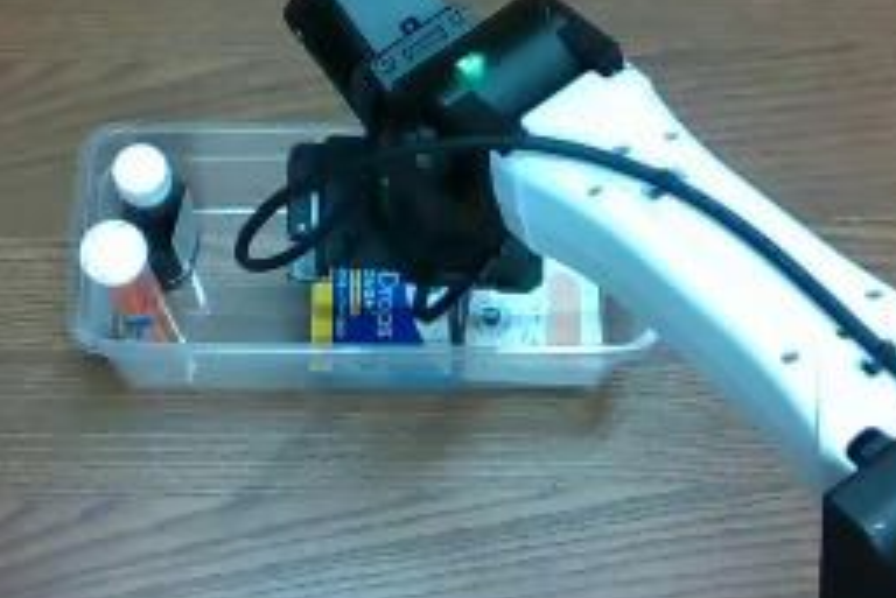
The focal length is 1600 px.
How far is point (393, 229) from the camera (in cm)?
73.7
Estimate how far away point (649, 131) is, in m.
0.556
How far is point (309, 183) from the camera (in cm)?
78.2
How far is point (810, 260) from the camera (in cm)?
51.0
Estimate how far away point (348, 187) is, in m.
0.763
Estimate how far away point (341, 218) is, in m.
0.759
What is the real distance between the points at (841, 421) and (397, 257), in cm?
31.5
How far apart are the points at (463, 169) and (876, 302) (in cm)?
16.6
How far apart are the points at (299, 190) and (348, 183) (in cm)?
2.9
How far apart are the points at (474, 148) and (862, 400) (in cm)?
16.9
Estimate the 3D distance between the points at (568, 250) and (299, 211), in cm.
22.6
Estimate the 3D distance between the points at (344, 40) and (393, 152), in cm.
8.4
